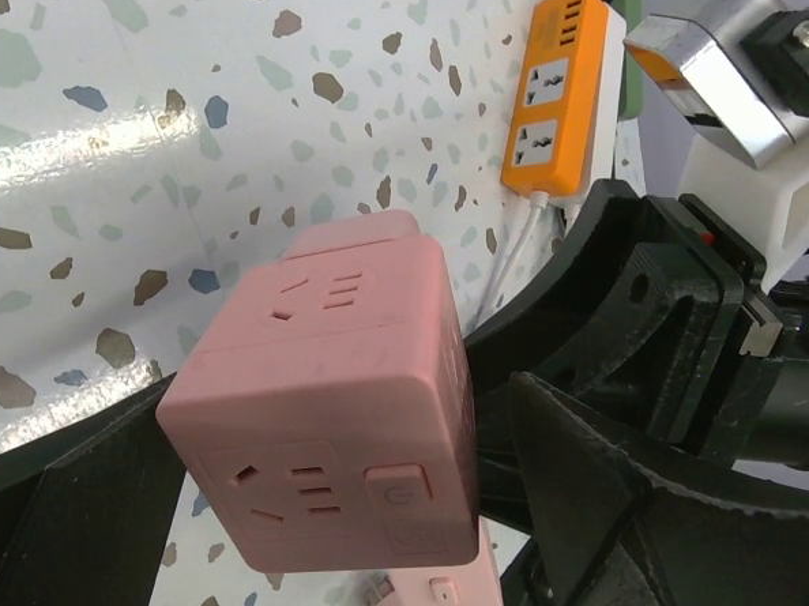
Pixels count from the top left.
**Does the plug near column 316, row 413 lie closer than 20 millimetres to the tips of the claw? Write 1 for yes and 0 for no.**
0

